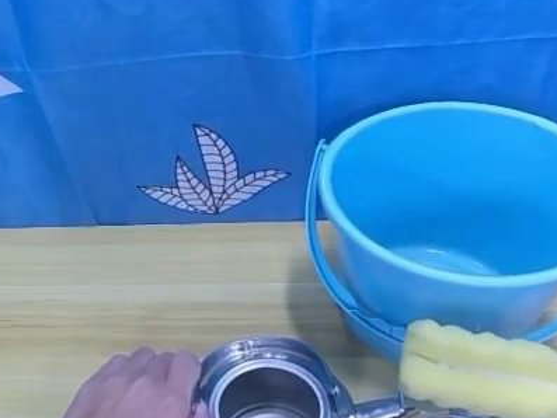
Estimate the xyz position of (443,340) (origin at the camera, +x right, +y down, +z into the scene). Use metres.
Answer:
(0.099, 0.089, 0.418)

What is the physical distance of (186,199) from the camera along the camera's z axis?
0.685m

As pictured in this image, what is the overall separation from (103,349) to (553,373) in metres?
0.370

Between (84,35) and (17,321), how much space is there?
30.8cm

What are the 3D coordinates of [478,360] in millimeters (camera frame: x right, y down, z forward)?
(118, 101, 414)

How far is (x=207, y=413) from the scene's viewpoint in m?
0.445

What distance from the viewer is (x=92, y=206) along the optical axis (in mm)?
692

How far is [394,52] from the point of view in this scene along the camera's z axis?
0.568 metres

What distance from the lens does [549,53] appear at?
0.573 m

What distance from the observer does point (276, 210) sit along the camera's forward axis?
2.310ft

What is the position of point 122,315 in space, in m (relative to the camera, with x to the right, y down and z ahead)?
(-0.151, 0.114, 0.623)

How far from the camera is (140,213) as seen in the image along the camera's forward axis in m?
0.701

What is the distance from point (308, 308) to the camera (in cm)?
62.6

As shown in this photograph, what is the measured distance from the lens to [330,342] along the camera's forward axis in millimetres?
607
